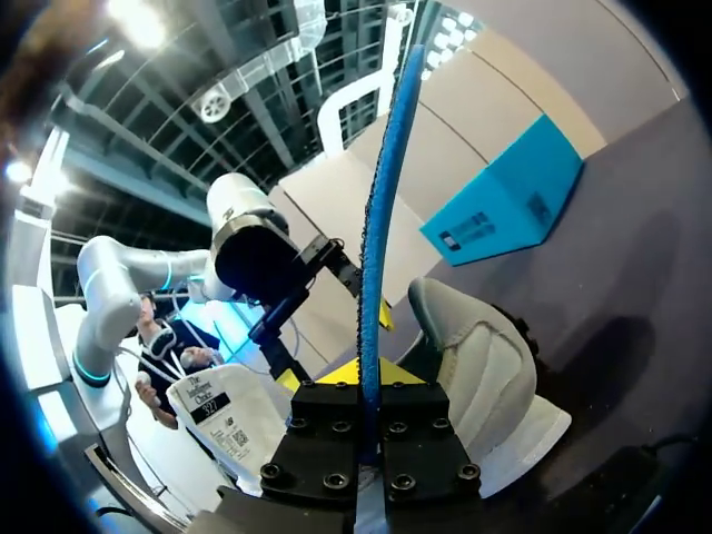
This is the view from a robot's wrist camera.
closer one? the shoe at (485, 374) / the surface at (327, 106) -> shoe at (485, 374)
Which has the lower depth value, the surface at (393, 285) or the insole at (385, 210)? -> insole at (385, 210)
Please tell me whether the surface at (417, 140) or the surface at (337, 397) is farther from the camera. -> surface at (417, 140)
What's the straight distance from the surface at (393, 285) over to the shoe at (485, 374), in centimeters? Roughly is fine. Number only. -> 153
Is the surface at (313, 230) or is the surface at (228, 241) the farther one from the camera? -> surface at (313, 230)
the surface at (230, 261) further than 40 cm from cam -> No.
So how far is the insole at (385, 210) from the surface at (230, 261), in centimeters? Roughly is fine. Number only. -> 16
